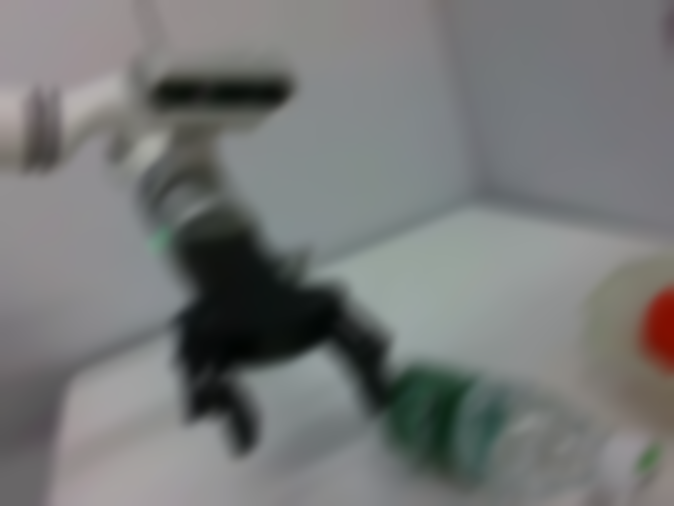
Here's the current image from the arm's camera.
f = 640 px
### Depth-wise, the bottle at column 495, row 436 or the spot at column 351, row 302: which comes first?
The bottle at column 495, row 436.

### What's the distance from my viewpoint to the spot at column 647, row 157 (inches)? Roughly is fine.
24 in.

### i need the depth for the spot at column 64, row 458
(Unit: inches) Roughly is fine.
23 in.

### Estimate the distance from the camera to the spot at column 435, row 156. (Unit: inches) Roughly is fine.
36 in.

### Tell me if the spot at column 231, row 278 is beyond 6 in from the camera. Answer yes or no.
Yes.

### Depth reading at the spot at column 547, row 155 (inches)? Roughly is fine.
30 in.

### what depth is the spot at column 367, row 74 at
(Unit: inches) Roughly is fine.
33 in.

